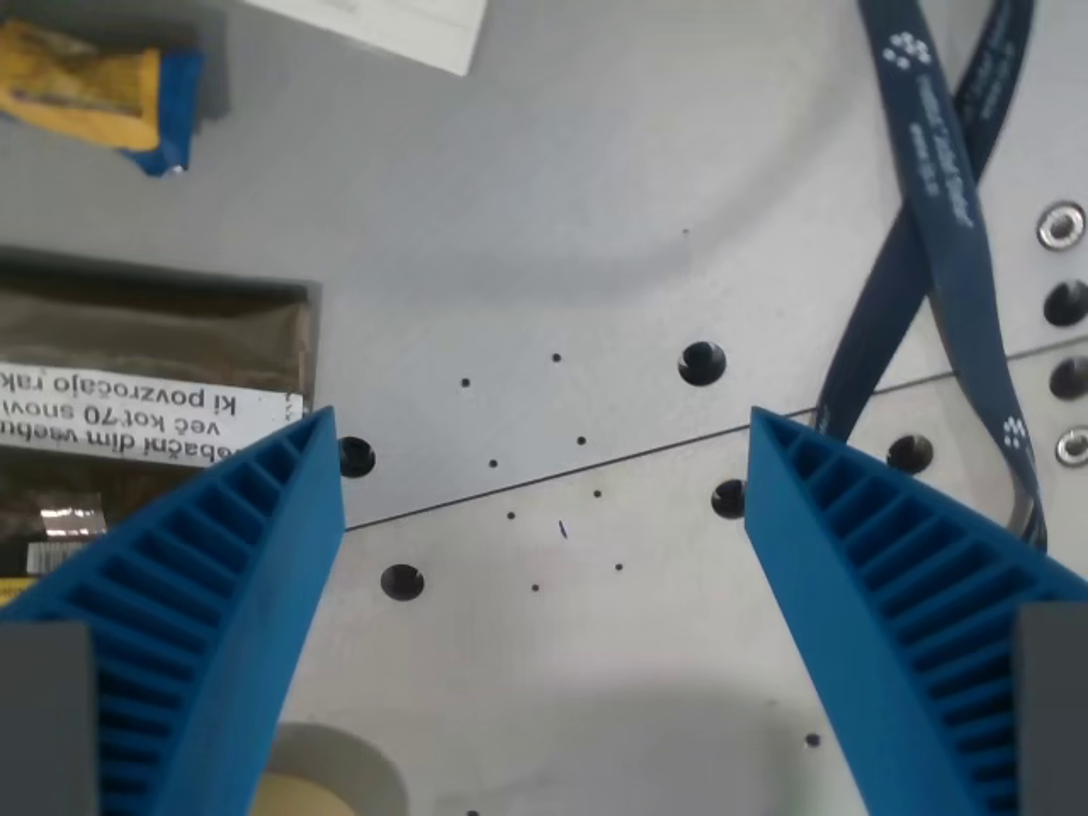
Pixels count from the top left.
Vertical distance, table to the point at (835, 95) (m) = 0.000
